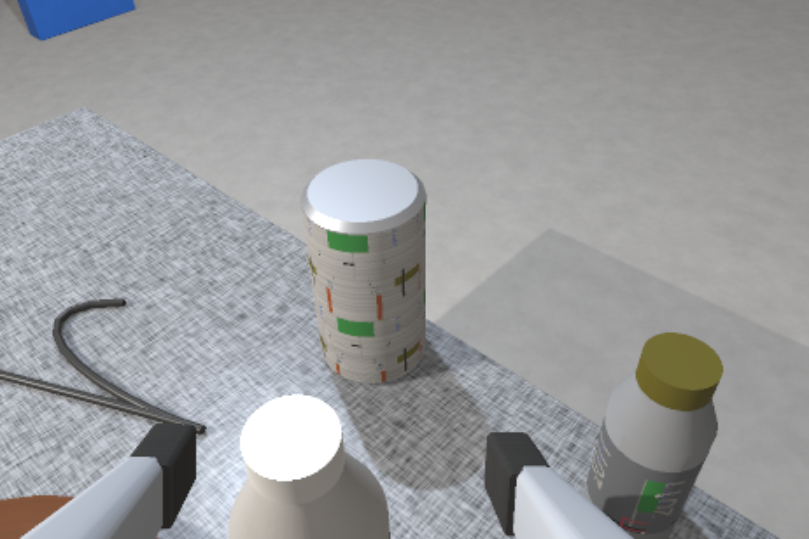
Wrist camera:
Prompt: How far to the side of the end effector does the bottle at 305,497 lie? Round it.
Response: 1 centimeter left

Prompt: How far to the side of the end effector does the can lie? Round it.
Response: 1 centimeter right

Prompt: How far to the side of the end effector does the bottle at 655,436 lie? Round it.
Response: 13 centimeters right

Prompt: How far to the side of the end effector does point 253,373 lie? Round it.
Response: 6 centimeters left

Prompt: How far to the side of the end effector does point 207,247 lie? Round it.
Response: 11 centimeters left

